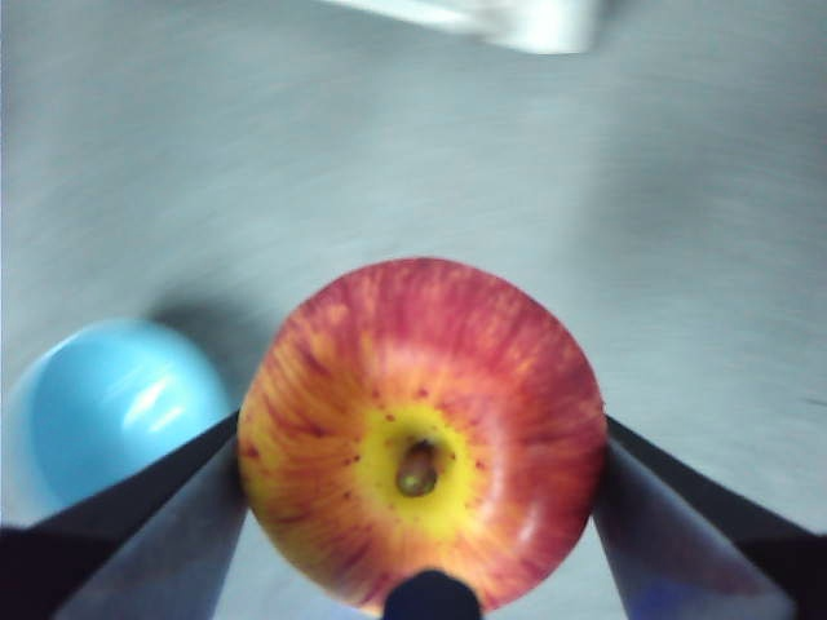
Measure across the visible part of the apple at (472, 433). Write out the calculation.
Actual size ≈ 6.6 cm
Edge pixels: (239, 436), (604, 432)
Size in the image = √((604 - 239)² + (436 - 432)²) = 365 px
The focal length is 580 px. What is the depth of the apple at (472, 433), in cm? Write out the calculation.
Depth = focal length × actual size / size in the image = 580 × 6.6 / 365 = 10.5 cm
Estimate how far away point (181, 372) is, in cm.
36.4
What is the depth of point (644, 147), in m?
0.33
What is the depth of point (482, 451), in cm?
9.6
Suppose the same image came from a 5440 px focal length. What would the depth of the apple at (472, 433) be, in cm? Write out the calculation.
Depth = focal length × actual size / size in the image = 5440 × 6.6 / 365 = 98.4 cm
